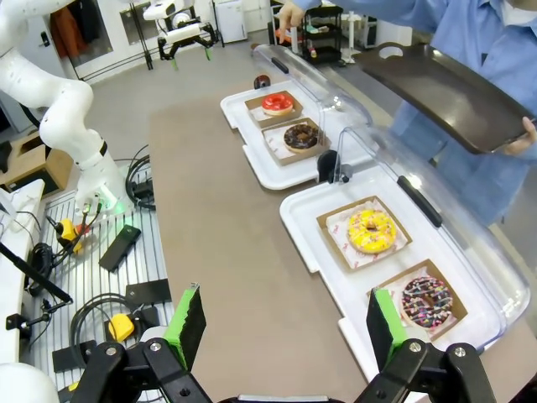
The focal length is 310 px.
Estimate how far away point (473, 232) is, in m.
0.345
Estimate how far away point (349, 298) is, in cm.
49.4
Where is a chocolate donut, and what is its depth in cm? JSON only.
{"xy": [300, 138], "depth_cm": 75.1}
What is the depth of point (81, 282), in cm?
73.8
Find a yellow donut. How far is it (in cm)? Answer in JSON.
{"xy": [372, 228], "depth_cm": 55.1}
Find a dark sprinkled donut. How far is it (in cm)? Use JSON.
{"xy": [428, 300], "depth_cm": 44.0}
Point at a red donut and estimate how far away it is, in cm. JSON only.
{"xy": [277, 104], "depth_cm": 85.7}
